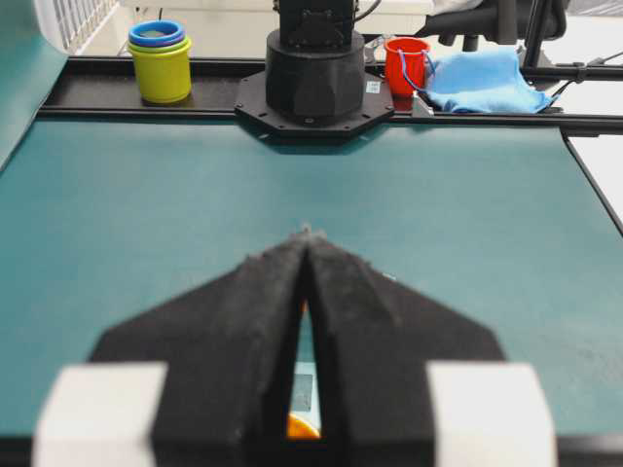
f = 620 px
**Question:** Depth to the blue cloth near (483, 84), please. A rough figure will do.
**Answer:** 88 cm.

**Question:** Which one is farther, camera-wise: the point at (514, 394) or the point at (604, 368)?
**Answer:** The point at (604, 368).

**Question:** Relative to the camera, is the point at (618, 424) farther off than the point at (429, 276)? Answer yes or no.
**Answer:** No.

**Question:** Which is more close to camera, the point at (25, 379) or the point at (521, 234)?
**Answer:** The point at (25, 379).

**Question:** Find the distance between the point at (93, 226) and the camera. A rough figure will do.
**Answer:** 62 cm.

